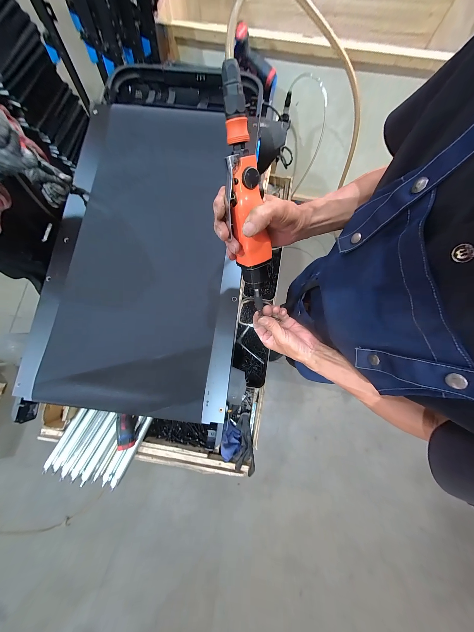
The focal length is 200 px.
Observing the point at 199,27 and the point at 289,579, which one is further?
the point at 289,579

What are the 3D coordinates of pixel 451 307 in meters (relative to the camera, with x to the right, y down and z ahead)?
(0.192, -0.007, 0.180)

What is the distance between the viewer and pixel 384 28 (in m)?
1.05

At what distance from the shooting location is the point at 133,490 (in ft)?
4.24

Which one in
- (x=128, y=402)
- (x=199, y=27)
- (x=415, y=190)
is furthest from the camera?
(x=199, y=27)

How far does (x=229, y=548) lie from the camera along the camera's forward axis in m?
1.13

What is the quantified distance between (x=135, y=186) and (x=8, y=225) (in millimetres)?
419

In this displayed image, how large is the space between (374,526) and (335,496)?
0.764 ft

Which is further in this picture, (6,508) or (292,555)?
(6,508)

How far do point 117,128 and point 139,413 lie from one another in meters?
0.74

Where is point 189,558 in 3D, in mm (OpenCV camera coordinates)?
(-263, 1340, 1112)

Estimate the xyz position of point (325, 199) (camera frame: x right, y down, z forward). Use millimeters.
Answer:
(142, -187, 323)

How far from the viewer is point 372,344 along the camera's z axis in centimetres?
26.7

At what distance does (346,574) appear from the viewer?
1.09 metres

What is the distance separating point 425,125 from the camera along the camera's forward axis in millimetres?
210

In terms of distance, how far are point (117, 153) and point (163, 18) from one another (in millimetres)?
730

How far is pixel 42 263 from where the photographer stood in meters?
0.71

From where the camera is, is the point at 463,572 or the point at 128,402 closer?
the point at 128,402

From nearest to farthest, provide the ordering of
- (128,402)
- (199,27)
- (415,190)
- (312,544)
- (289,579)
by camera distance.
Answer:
1. (415,190)
2. (128,402)
3. (199,27)
4. (289,579)
5. (312,544)

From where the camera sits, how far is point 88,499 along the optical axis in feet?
4.09

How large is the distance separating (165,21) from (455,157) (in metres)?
1.24

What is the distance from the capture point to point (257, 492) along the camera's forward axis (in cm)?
125.4

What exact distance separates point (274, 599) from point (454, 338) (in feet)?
5.21
